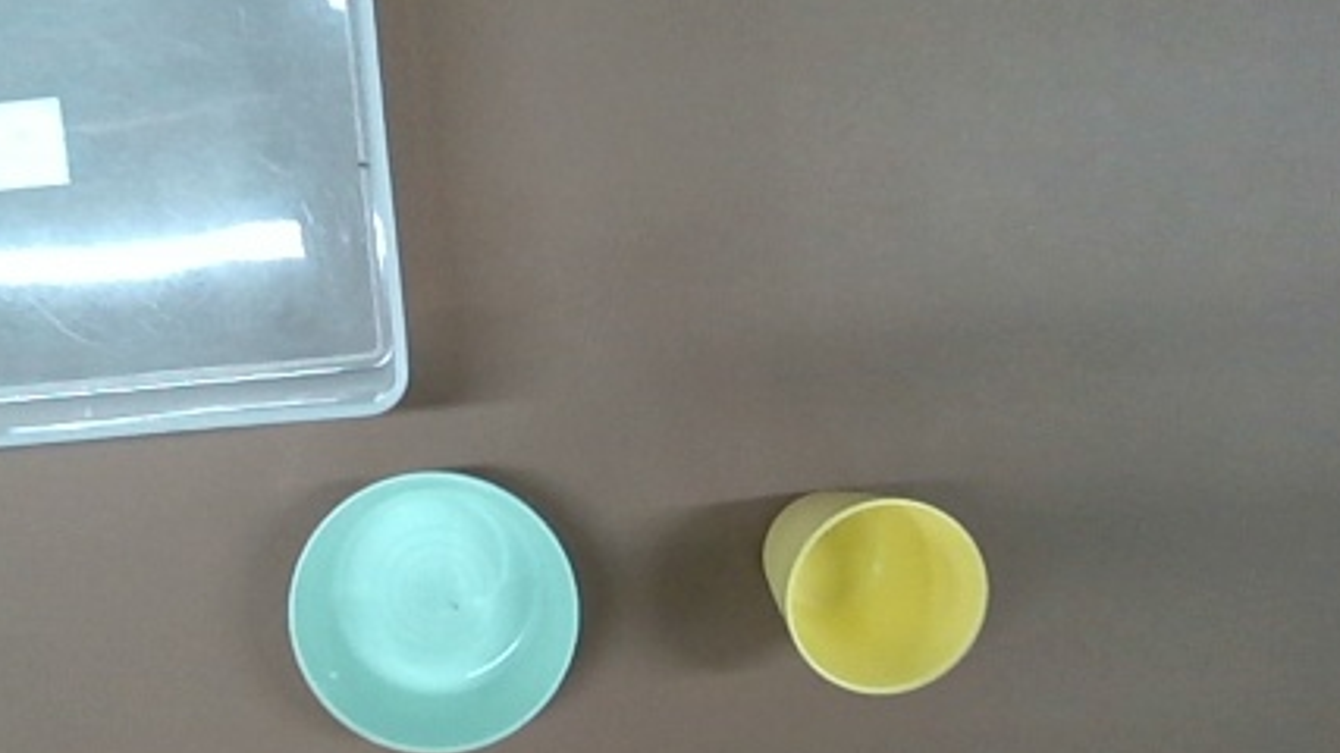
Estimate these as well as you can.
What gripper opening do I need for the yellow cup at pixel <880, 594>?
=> 8.2 centimetres
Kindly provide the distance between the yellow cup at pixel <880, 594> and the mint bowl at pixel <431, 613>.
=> 19.7 centimetres
